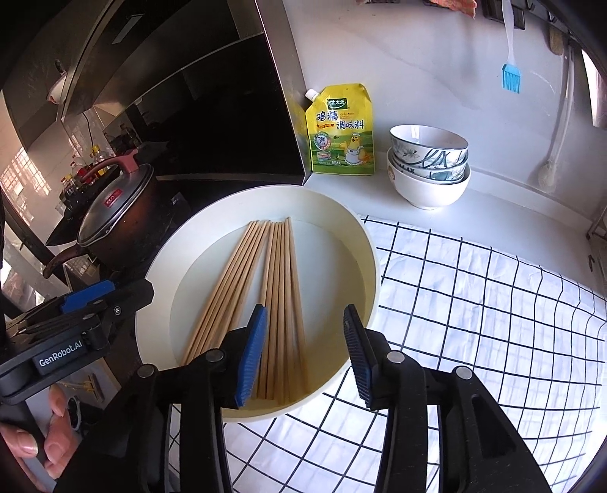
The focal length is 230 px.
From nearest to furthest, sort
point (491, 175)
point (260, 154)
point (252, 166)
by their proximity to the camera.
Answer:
point (491, 175)
point (260, 154)
point (252, 166)

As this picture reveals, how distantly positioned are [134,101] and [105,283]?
0.601 meters

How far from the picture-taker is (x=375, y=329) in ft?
0.817

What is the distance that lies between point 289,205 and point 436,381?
296 mm

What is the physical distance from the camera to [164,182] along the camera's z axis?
638 millimetres

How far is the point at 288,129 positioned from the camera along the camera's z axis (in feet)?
1.188

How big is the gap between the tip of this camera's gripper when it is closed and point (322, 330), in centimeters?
11.6

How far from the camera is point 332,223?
29.7 centimetres

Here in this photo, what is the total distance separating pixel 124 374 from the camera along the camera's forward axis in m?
0.250

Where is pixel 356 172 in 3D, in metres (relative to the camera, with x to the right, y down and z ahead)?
(0.099, -0.167, 0.421)

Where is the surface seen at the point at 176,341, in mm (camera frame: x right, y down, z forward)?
(-169, 109, 260)

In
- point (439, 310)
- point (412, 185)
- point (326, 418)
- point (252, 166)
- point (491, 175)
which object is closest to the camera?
point (326, 418)

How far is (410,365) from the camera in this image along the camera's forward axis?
6.6 centimetres

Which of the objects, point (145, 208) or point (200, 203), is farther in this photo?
point (200, 203)

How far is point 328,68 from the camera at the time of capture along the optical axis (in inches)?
12.06

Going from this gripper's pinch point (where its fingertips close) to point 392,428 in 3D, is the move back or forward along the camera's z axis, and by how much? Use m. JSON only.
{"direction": "back", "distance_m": 0.084}

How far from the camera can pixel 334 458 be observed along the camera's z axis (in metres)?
0.171

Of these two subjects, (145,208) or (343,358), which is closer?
(343,358)

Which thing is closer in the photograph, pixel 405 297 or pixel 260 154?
pixel 405 297

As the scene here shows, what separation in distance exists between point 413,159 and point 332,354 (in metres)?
0.254

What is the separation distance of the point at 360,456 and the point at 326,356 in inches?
4.68

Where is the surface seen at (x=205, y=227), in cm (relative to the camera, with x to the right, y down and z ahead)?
(-15.2, -4.7, 33.2)

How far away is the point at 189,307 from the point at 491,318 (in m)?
0.399

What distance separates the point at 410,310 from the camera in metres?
0.252

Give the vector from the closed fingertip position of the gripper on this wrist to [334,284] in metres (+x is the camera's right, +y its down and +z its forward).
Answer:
(0.033, -0.007, 0.139)

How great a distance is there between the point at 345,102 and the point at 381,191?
0.179 metres

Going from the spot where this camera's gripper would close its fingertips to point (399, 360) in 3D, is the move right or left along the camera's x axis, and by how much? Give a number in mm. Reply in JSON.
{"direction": "right", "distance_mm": 31}
